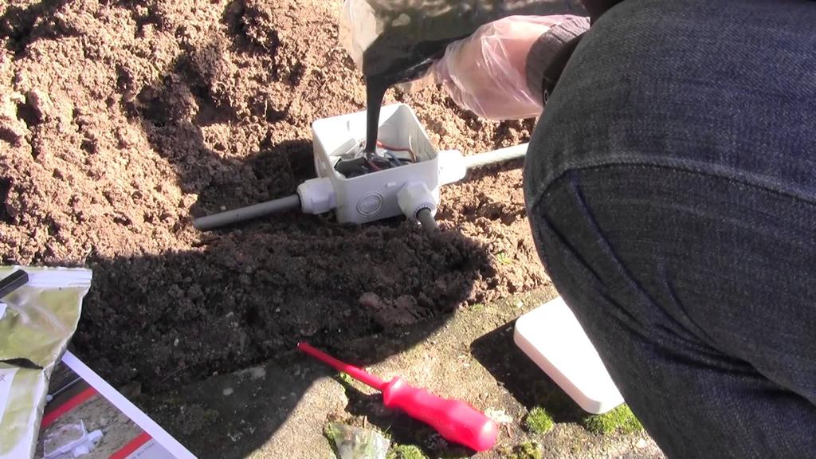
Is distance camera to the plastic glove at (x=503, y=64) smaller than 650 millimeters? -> no
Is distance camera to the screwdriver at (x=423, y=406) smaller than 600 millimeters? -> no
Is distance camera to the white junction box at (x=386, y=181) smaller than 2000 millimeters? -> yes
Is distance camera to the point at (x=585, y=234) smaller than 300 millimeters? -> no
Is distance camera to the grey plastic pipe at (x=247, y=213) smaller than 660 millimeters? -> no
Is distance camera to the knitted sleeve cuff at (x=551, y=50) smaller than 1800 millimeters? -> yes
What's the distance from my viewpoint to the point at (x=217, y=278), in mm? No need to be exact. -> 1009
